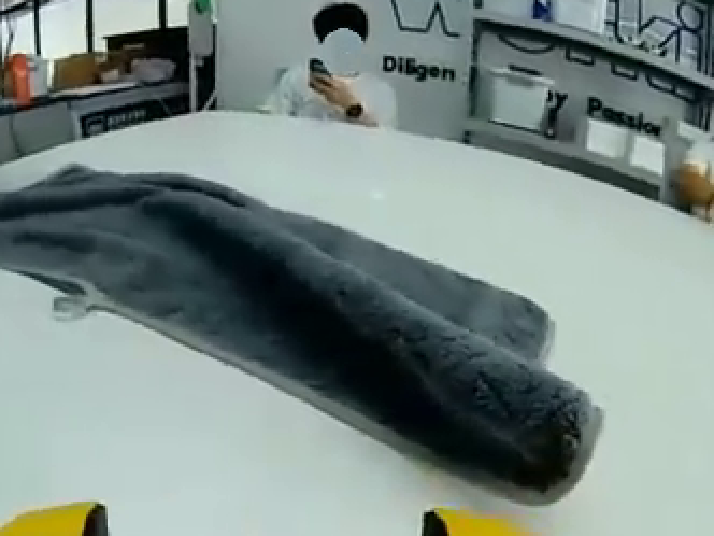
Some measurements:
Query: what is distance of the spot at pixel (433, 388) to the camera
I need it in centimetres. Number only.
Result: 22.9
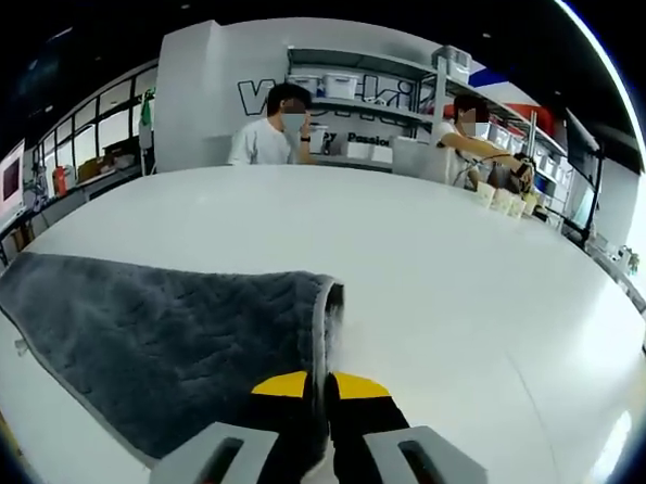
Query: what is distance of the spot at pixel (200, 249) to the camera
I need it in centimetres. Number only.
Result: 29.2
